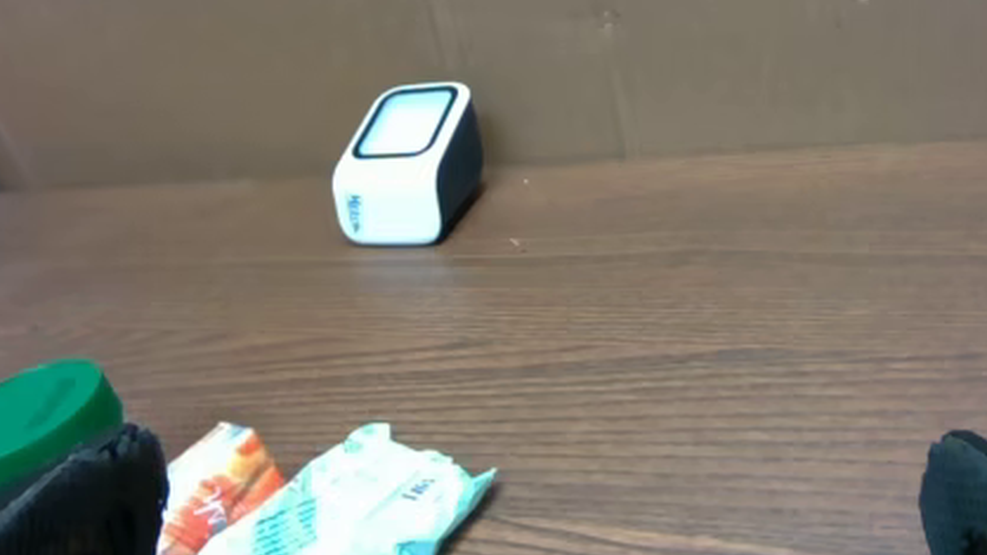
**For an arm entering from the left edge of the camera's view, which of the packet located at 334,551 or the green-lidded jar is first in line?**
the green-lidded jar

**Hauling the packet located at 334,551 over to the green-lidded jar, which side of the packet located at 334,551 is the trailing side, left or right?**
right

